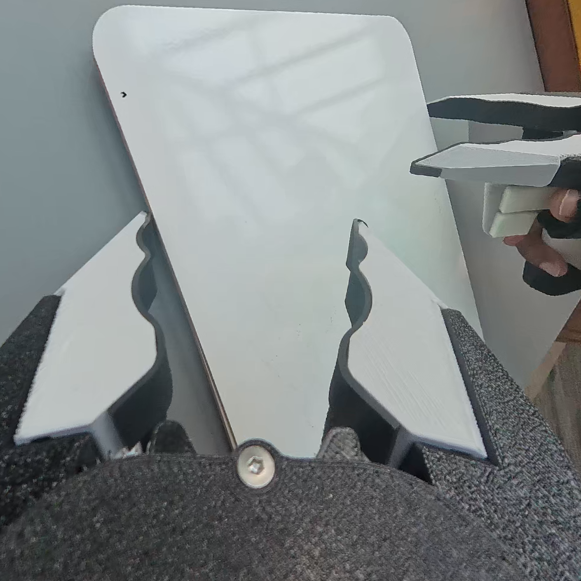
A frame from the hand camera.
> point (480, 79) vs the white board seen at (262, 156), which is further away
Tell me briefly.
Looks like point (480, 79).
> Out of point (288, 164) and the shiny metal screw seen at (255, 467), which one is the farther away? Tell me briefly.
Point (288, 164).
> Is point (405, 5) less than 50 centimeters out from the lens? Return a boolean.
true
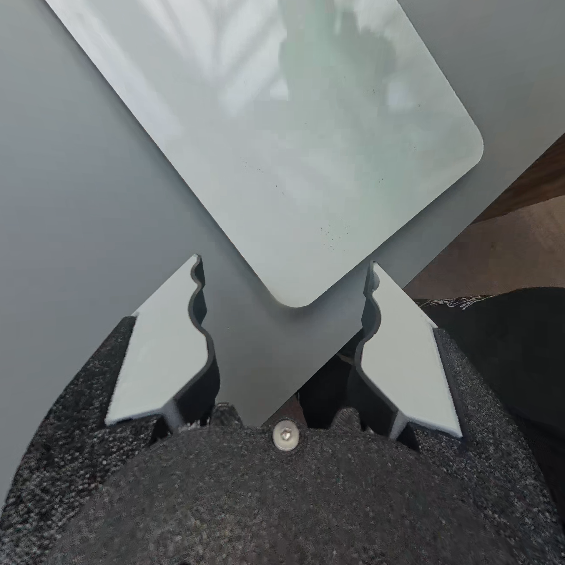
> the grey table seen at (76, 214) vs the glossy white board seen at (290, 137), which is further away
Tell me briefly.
Looks like the glossy white board.
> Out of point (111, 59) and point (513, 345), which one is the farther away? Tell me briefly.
Point (513, 345).
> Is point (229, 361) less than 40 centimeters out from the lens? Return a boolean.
true
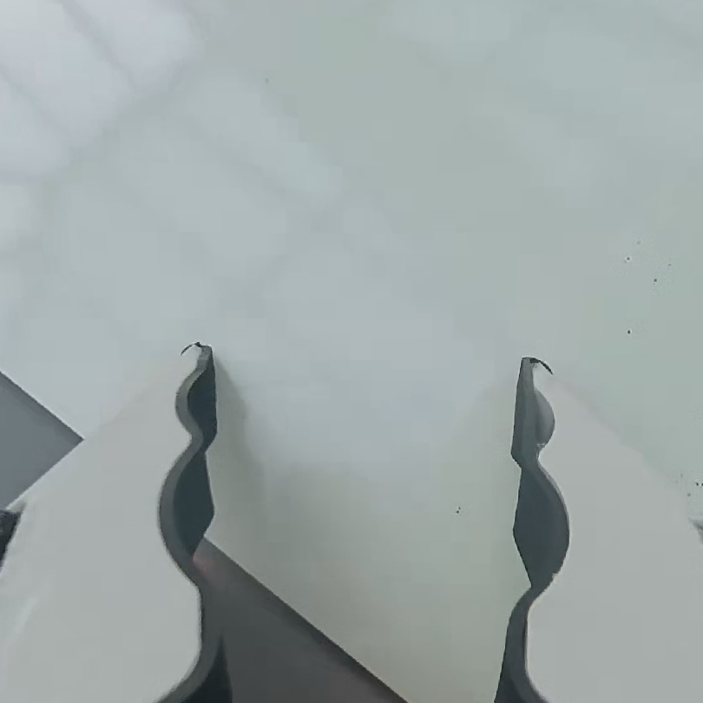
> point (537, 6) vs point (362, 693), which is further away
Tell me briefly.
Looks like point (537, 6).
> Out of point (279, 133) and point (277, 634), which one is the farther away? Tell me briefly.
Point (279, 133).
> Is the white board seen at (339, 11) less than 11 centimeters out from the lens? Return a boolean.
false
